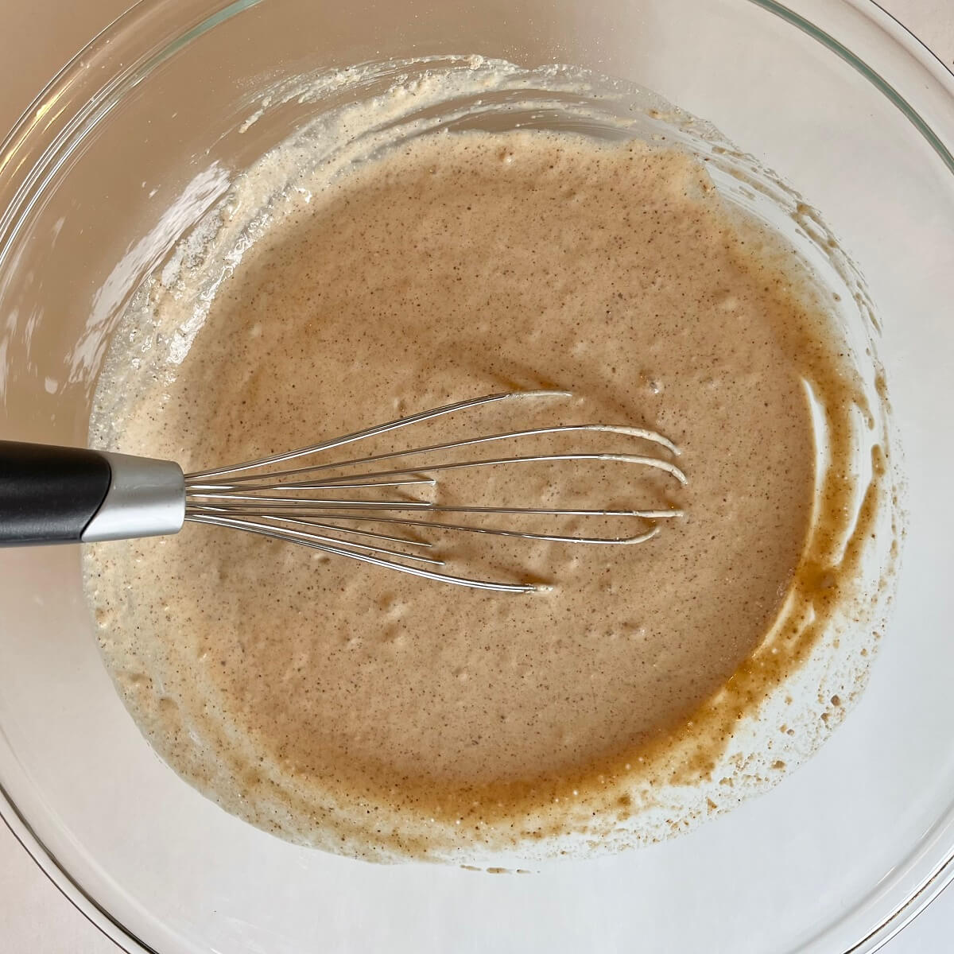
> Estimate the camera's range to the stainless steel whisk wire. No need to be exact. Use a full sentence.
The camera is separated from the stainless steel whisk wire by 28 centimeters.
